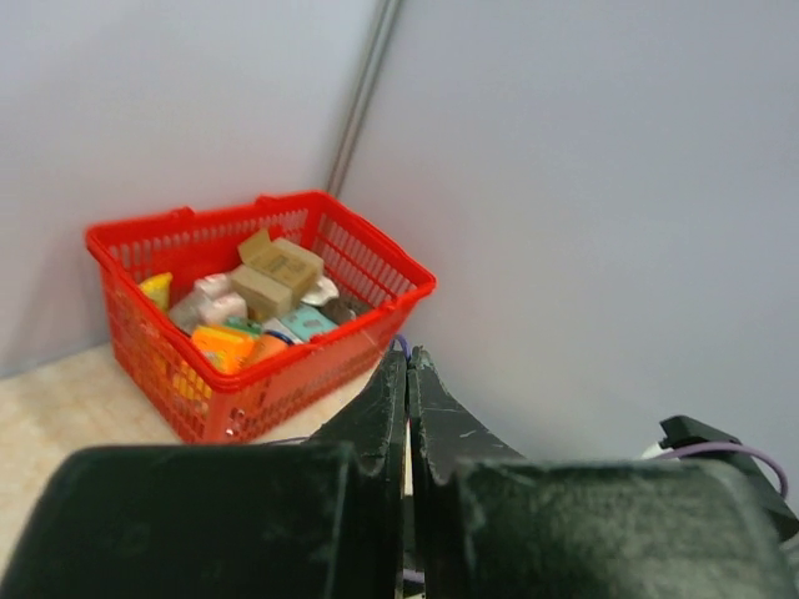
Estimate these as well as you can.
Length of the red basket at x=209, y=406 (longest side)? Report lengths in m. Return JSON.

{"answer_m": 0.517}

